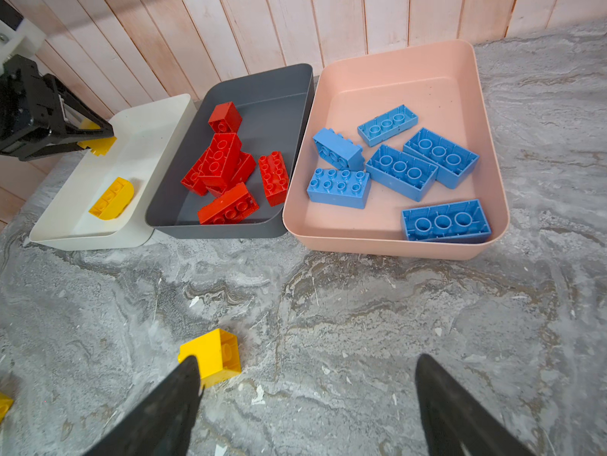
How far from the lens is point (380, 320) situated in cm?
21.7

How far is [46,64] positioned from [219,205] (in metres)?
0.606

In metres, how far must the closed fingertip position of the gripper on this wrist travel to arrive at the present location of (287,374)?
0.140

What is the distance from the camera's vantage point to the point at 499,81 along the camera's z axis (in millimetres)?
309

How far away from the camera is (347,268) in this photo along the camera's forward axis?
24.7 cm

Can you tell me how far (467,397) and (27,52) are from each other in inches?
18.07

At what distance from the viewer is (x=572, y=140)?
0.246m

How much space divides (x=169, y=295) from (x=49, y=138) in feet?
0.633

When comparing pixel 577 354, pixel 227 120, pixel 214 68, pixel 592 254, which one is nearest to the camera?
pixel 577 354

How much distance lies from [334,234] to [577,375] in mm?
198

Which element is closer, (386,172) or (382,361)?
(382,361)

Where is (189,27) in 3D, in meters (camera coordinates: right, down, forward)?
(-0.199, -0.330, 0.443)

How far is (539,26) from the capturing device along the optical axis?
360 mm

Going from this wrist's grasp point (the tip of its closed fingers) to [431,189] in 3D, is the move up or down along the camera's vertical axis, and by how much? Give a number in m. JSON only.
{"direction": "up", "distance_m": 0.087}

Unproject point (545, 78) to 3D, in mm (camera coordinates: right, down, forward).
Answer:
(284, -164, 291)

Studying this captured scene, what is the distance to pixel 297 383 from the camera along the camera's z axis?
0.212 m

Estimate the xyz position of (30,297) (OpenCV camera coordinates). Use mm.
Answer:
(-384, 91, 362)

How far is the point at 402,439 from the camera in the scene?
0.578ft

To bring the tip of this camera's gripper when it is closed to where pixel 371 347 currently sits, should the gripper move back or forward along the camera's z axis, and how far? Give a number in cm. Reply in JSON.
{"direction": "forward", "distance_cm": 11.4}

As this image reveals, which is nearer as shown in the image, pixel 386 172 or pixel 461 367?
pixel 461 367

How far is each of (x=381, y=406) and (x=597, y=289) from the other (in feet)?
0.581

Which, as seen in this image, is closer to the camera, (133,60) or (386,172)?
(386,172)

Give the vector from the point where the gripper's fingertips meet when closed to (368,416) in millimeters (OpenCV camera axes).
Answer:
(48, 80, 93)

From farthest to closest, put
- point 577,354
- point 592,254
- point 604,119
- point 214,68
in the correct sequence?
1. point 214,68
2. point 604,119
3. point 592,254
4. point 577,354

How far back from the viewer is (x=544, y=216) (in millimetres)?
219

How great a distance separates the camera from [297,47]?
17.27 inches

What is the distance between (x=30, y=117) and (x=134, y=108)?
0.277 m
